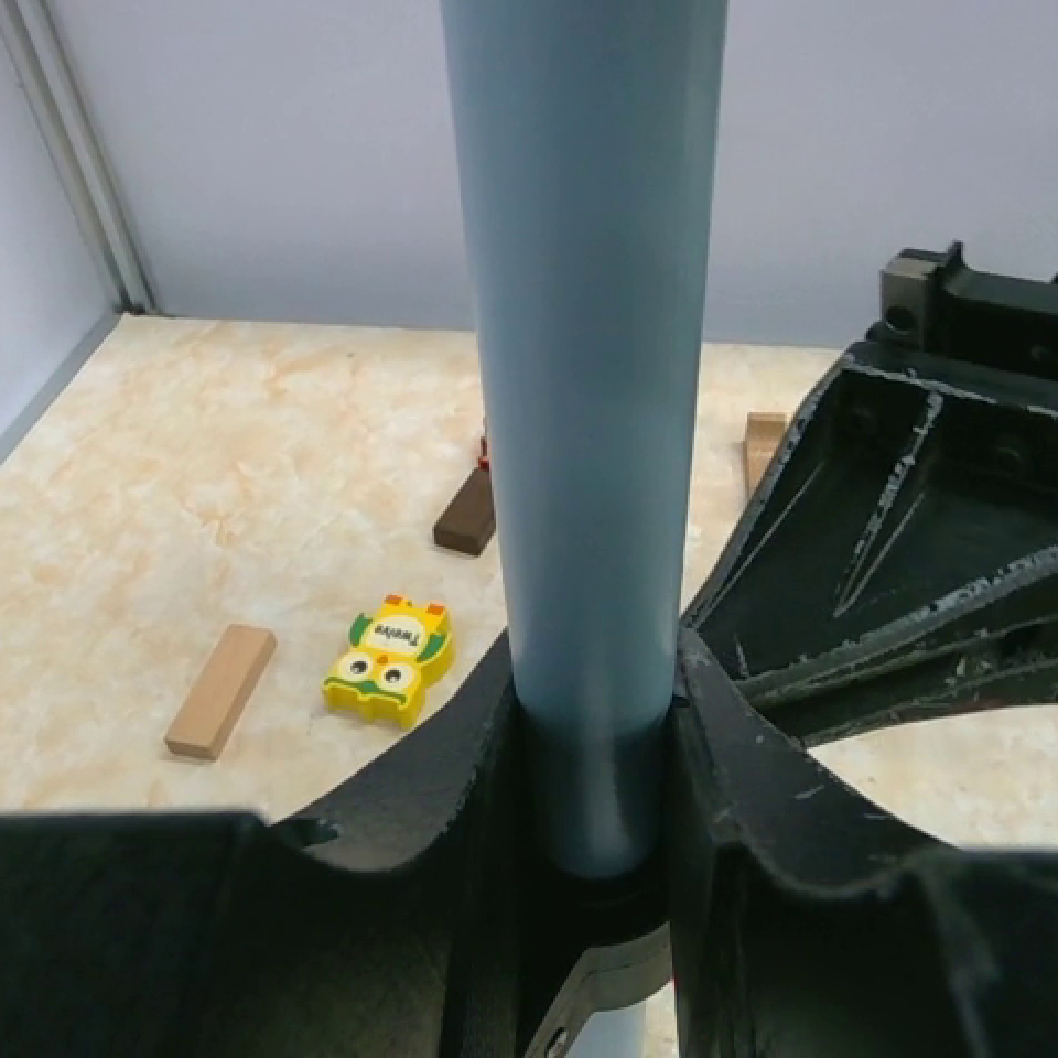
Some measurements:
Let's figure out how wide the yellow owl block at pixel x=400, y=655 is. A grasp on the yellow owl block at pixel x=400, y=655 requires a jaw opening of about 2.0 inches.
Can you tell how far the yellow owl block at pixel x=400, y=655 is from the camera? The yellow owl block at pixel x=400, y=655 is at a depth of 19.5 inches.
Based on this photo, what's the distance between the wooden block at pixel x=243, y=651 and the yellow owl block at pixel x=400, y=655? The straight-line distance between the wooden block at pixel x=243, y=651 and the yellow owl block at pixel x=400, y=655 is 3.4 inches.
